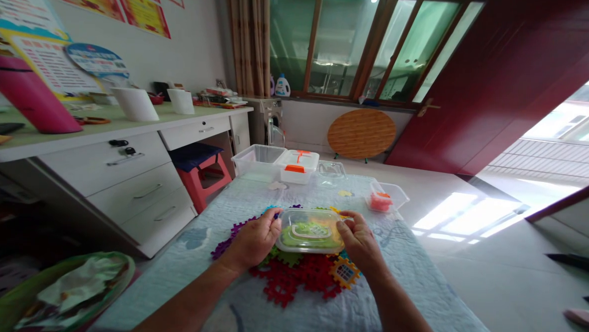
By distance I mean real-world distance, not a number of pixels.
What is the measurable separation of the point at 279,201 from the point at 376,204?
316 millimetres

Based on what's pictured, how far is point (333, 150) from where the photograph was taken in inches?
85.51

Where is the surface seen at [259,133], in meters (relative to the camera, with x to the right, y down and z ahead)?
(-0.345, -0.427, 1.554)

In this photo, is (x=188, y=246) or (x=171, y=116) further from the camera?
(x=171, y=116)

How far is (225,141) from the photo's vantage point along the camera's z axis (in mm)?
1158

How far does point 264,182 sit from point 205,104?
3.092 ft

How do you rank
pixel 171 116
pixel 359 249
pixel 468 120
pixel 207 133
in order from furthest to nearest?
pixel 468 120, pixel 207 133, pixel 171 116, pixel 359 249

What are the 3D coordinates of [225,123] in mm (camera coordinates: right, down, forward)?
(-450, -368, 1036)

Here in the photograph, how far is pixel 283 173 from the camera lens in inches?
24.49

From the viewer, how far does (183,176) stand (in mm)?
868

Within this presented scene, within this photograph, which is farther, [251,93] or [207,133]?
[251,93]

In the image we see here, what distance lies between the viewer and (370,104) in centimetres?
180.7

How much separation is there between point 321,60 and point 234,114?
146.0 cm

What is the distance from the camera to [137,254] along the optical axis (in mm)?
702

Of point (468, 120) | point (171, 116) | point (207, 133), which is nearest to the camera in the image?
point (171, 116)

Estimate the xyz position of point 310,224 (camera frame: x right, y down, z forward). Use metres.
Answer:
(0.037, 0.176, 0.349)

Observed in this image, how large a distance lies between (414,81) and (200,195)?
2.62 meters

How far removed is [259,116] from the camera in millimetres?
1422

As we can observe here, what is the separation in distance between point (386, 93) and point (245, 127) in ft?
6.49

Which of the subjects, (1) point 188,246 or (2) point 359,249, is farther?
(1) point 188,246

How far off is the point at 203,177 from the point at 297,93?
5.527ft

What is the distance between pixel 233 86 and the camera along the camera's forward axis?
1.92 meters

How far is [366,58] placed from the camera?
158.8 centimetres
